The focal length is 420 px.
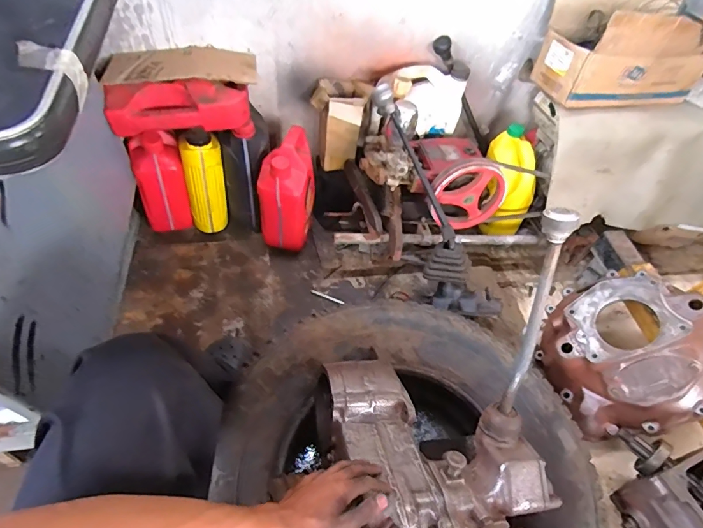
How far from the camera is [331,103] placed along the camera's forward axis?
105.3cm

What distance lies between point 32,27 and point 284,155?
27.14 inches

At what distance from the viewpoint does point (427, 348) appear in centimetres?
87.3

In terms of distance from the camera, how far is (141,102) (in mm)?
914

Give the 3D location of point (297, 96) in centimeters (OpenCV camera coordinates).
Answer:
(-14.0, -43.7, 115.8)

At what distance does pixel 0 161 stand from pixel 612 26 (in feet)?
3.45

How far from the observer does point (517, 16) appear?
3.438ft

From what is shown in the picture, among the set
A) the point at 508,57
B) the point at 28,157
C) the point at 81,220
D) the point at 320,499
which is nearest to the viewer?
the point at 28,157

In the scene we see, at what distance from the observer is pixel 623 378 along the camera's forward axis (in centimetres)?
82.5

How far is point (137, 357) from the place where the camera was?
424mm

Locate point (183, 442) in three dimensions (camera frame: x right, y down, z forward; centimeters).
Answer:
(-17.3, 18.6, 42.7)

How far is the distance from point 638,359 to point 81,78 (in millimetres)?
959

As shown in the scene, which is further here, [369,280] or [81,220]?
[369,280]

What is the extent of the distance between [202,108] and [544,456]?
0.97 meters

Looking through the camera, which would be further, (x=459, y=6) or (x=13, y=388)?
(x=459, y=6)

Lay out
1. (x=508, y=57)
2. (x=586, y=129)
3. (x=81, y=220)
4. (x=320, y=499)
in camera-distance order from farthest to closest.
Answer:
(x=508, y=57) → (x=586, y=129) → (x=81, y=220) → (x=320, y=499)

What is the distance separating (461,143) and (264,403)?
822 millimetres

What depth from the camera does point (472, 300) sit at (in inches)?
37.93

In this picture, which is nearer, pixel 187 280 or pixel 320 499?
pixel 320 499

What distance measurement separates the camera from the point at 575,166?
1020 millimetres

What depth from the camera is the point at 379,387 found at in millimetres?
690

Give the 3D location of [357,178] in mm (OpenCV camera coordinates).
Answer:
(16, -222, 1140)

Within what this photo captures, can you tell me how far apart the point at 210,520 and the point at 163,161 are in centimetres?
86.1
